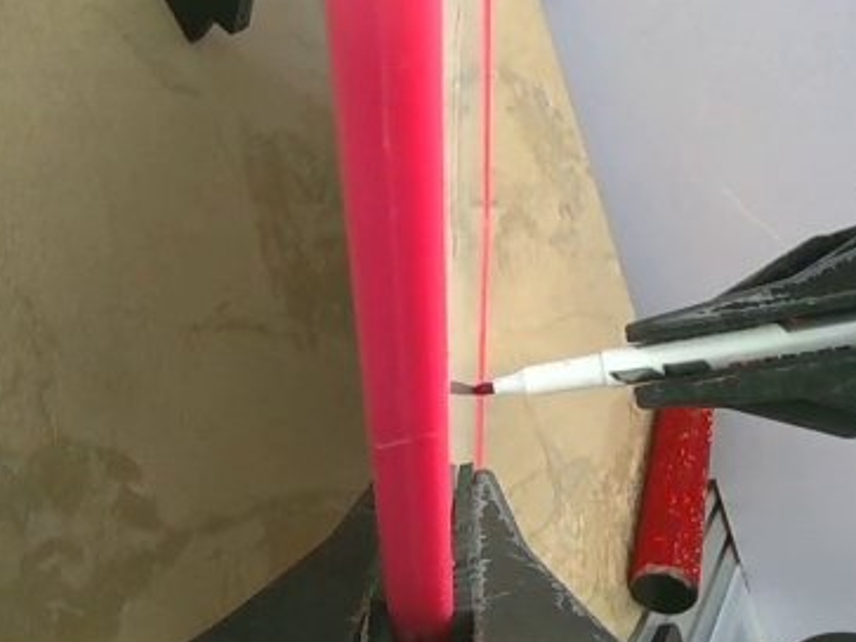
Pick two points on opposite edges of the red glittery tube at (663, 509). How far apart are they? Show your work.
True size ~ 3.9 cm
Opposite edges: (640, 507), (703, 513)
Size in pixels = sqrt((703 - 640)**2 + (513 - 507)**2) = 63 px
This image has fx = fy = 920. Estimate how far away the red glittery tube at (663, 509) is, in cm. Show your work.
Depth = focal length * true size / size in pixels = 920 * 3.9 / 63 = 57.0 cm
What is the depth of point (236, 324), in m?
0.29
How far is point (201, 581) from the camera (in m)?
0.25
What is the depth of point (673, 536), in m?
0.55
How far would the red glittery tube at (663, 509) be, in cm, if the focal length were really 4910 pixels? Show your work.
Depth = focal length * true size / size in pixels = 4910 * 3.9 / 63 = 304.0 cm
